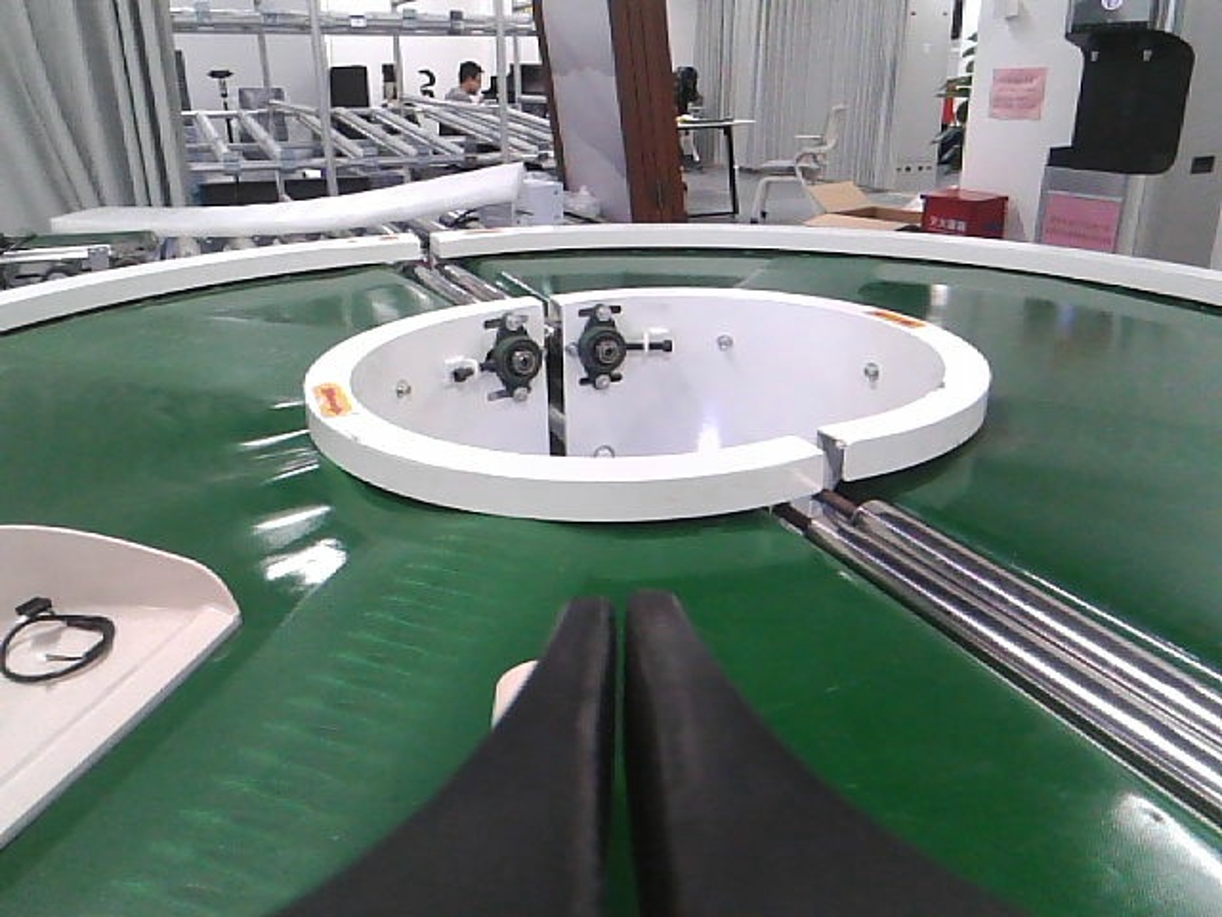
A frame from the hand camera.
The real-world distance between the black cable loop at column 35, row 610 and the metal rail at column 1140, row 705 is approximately 585 mm.
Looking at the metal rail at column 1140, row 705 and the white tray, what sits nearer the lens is the metal rail.
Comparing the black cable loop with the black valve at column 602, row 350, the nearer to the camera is the black cable loop.
